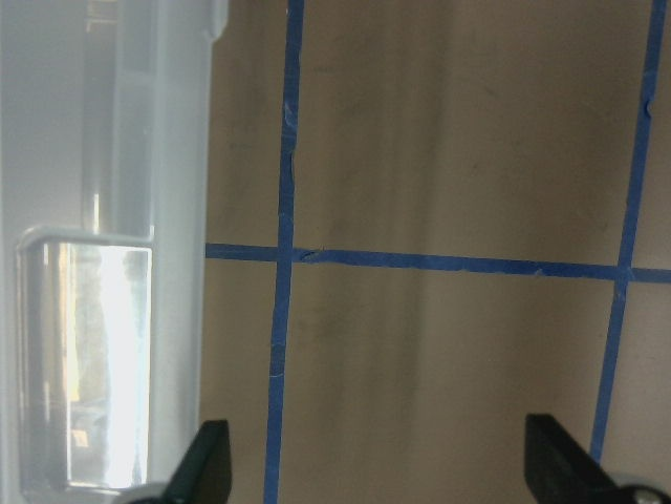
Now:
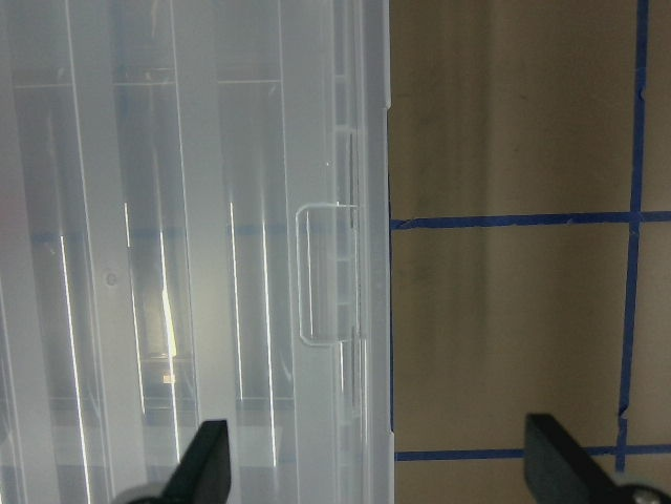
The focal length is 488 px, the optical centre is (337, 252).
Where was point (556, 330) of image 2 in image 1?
[506, 417]
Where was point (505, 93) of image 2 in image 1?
[468, 85]
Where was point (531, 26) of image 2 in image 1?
out of view
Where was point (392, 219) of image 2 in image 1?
[295, 247]
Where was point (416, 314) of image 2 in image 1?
[318, 384]
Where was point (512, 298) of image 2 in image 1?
[452, 371]
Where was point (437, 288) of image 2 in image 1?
[351, 349]
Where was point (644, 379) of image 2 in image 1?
hidden
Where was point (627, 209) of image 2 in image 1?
[614, 262]
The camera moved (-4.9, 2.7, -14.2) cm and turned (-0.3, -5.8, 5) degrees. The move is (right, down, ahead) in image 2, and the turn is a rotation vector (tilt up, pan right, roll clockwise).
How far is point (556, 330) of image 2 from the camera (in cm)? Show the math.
Same point in image 1: (506, 417)
Lens distortion: small
With the camera's turn undone = (506, 417) rotated by (0.3, 5.8, -5) degrees = (578, 403)
Disparity in y = 403 - 330 = 73 px
Pixels from centre = 403 - 252 = 151 px
Depth = (focal length * move down - pixels from centre * move ahead) / disparity = (488 * 2.7 - 151 * (-14.2)) / 73 = (1317.6 - (-2144.2)) / 73 = 3461.8 / 73 = 47.4 cm
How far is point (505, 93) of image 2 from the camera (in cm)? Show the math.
Same point in image 1: (468, 85)
Lens distortion: small
With the camera's turn undone = (468, 85) rotated by (0.3, 5.8, -5) degrees = (507, 63)
Disparity in y = 63 - 93 = -30 px
Pixels from centre = 63 - 252 = -189 px
Depth = (focal length * move down - pixels from centre * move ahead) / disparity = (488 * 2.7 - (-189) * (-14.2)) / (-30) = (1317.6 - 2683.8) / (-30) = -1366.2 / (-30) = 45.5 cm
